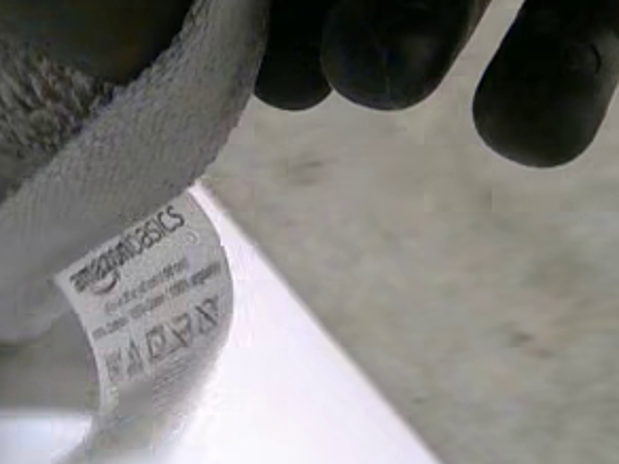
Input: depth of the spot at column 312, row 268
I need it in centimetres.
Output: Approximately 65.6 cm
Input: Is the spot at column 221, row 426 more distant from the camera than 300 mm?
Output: Yep
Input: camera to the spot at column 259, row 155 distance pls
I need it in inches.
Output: Approximately 26.2 in
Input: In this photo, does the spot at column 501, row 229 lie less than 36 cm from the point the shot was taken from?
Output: Nope
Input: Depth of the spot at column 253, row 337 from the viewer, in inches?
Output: Approximately 21.5 in
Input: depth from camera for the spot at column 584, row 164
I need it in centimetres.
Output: Approximately 58.3 cm
